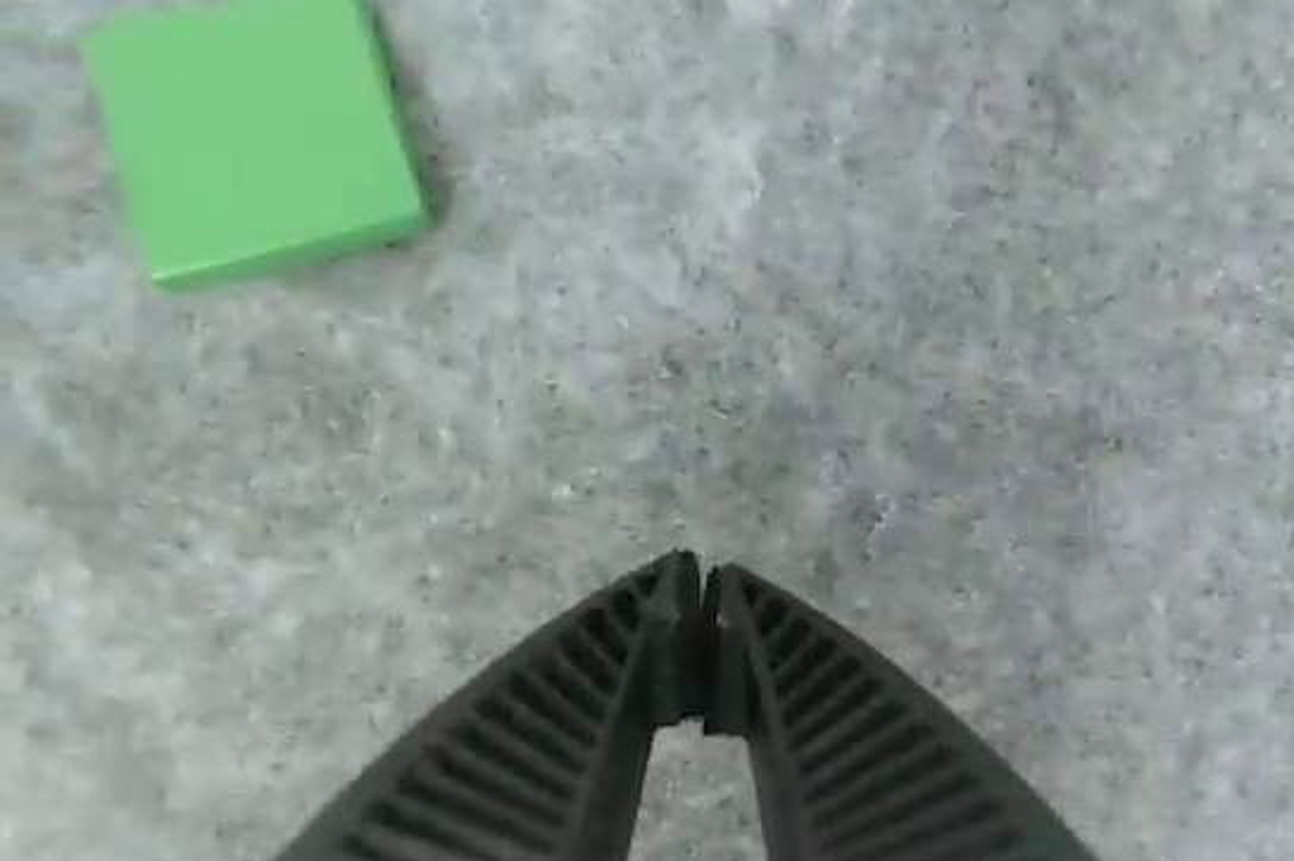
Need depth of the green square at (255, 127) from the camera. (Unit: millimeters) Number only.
142
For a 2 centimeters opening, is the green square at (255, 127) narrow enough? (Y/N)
N
